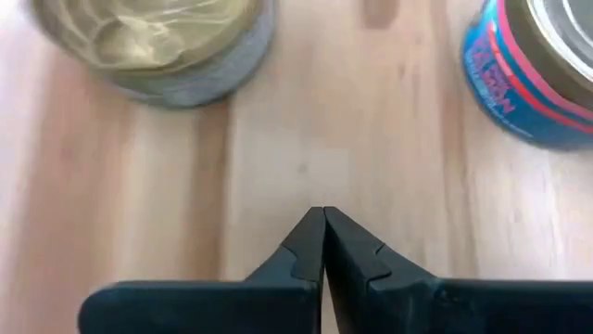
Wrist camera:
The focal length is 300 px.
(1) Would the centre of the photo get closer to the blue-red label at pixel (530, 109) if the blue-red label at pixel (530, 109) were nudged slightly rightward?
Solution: No
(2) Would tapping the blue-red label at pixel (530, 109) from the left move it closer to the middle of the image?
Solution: No
